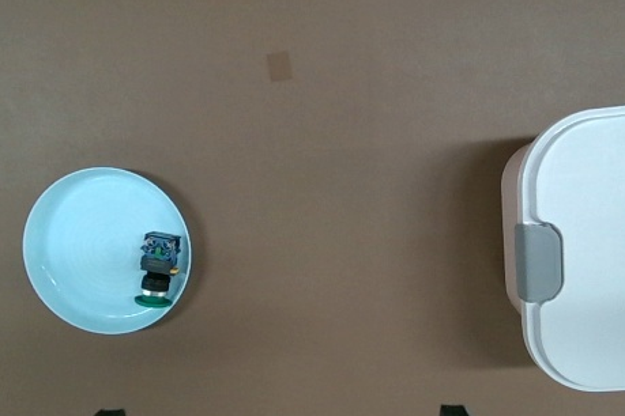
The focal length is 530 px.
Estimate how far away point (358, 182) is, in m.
0.576
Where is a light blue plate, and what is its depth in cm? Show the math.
Position in the image: (87, 224)
Edges: (23, 250), (189, 250)
Apparent span = 189 - 23 = 166 px
Actual span ≈ 18.5 cm
Depth = focal length · actual span / apparent span = 530 · 18.5 / 166 = 59.1 cm
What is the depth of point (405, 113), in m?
0.566
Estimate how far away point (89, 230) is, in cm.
58.8
